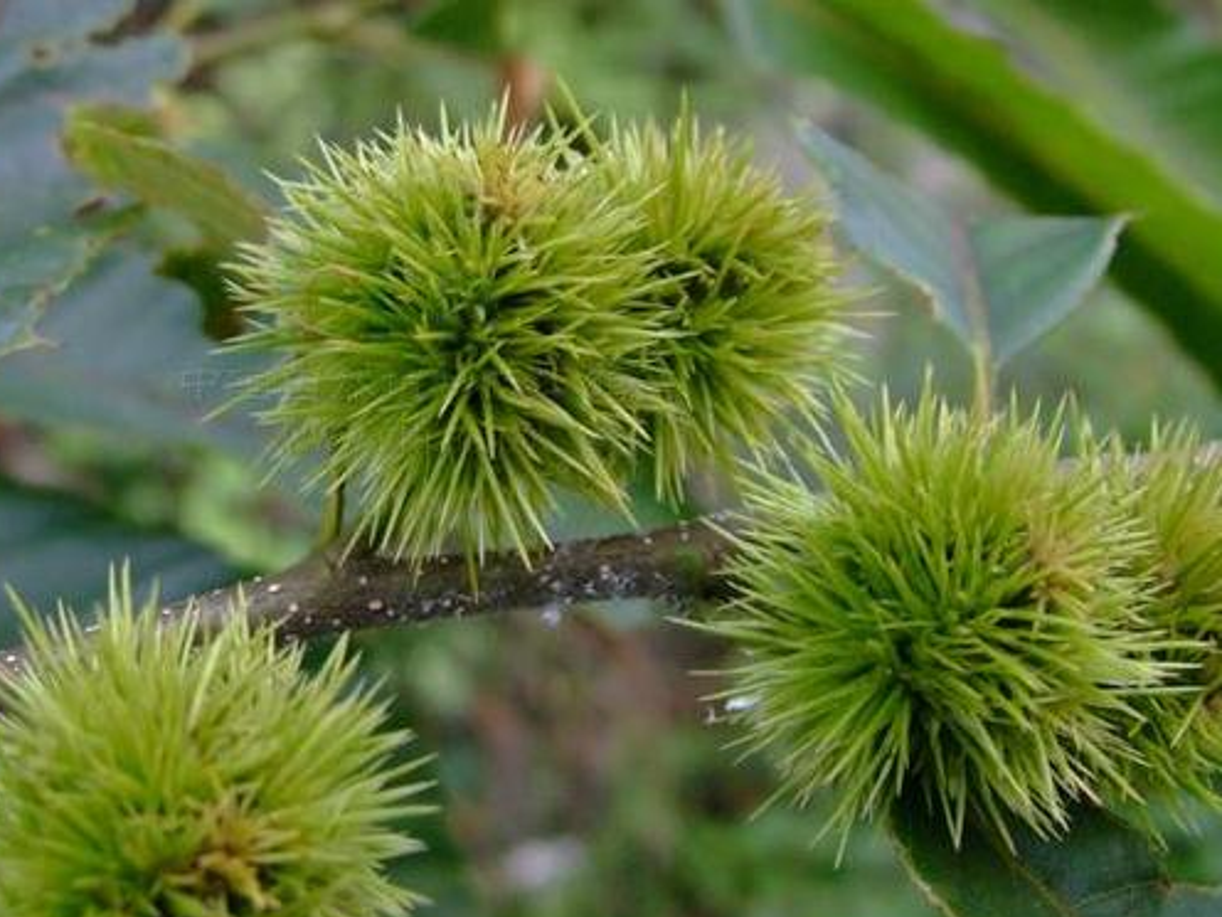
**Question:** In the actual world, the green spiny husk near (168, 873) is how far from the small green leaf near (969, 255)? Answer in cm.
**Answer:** about 14.4 cm

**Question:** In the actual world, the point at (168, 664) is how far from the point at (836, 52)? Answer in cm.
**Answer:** about 17.1 cm

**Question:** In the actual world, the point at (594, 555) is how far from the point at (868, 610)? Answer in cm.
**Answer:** about 2.6 cm

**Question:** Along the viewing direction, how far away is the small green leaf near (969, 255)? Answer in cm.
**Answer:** about 31.9 cm

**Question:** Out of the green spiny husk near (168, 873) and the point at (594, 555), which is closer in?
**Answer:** the green spiny husk near (168, 873)

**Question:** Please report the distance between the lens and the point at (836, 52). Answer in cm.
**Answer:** about 36.1 cm

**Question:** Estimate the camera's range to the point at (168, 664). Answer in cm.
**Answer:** about 23.1 cm

